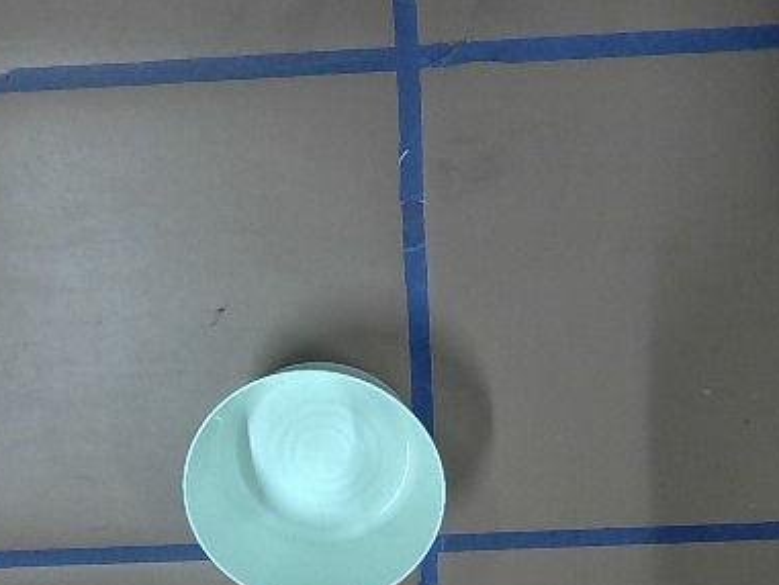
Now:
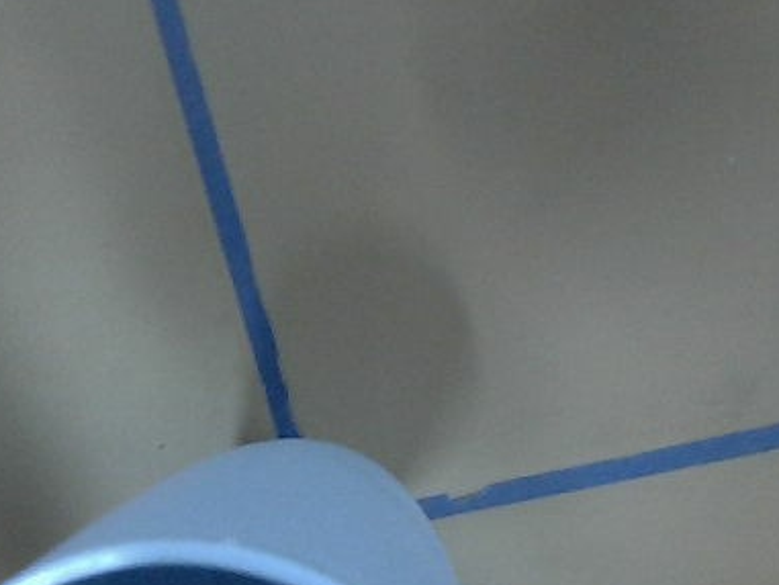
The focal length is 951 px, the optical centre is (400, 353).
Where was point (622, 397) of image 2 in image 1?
[131, 4]
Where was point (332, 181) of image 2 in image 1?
out of view
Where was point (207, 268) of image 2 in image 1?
out of view
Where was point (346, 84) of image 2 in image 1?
out of view
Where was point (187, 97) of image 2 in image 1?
out of view
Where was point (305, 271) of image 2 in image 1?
out of view
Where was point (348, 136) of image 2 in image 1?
out of view
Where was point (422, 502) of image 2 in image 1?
out of view
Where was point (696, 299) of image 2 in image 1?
out of view
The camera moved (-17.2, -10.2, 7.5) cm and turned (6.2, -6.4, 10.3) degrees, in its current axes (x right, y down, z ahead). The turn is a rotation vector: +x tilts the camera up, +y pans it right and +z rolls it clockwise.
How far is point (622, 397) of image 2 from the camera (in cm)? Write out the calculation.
Same point in image 1: (131, 4)
Lens distortion: small
Corrected for the turn = (131, 4) rotated by (-6.2, 6.4, -10.3) degrees = (203, 165)
Shift in x = 203 - 622 = -419 px
Pixels from centre = 203 - 400 = -197 px
Depth = (focal length × move right - pixels from centre × move ahead) / shift = (951 × (-17.2) - (-197) × 7.5) / (-419) = (-16357.2 - (-1477.5)) / (-419) = -14879.7 / (-419) = 35.5 cm
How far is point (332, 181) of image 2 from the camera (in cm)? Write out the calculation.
Same point in image 1: out of view, so can't triangulate
Estimated depth ≈ 34.7 cm
